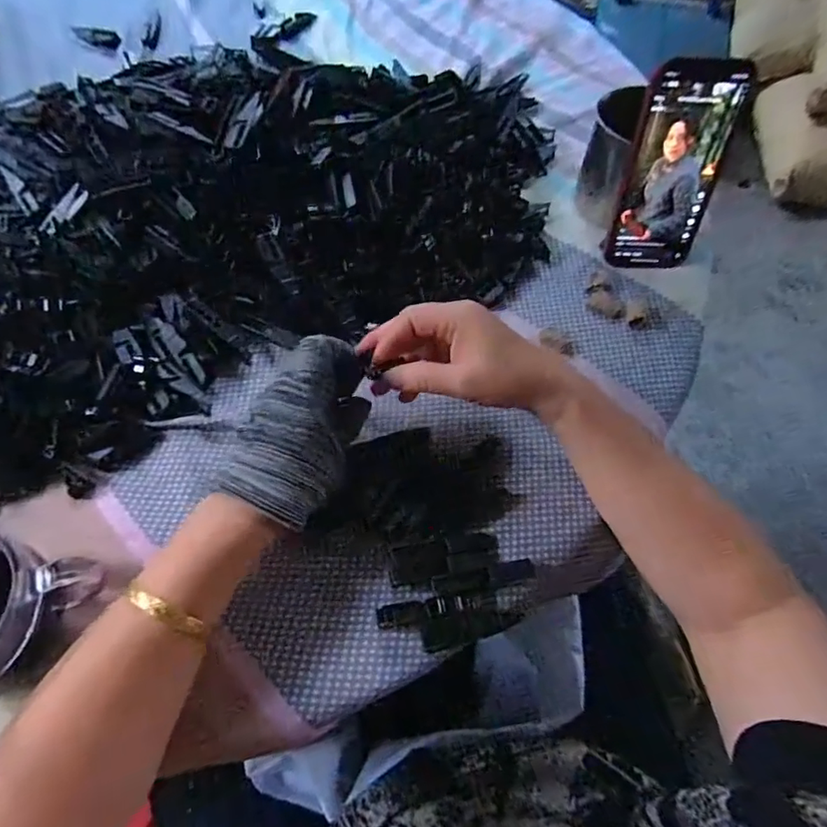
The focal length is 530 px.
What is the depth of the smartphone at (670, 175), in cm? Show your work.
Opposite edges: (711, 57), (627, 268)
Actual size across the line of sight ≈ 18.6 cm
Size in pixels = √((711 − 627)² + (268 − 57)²) = 227 px
Depth = focal length × actual size / size in pixels = 530 × 18.6 / 227 = 43.4 cm
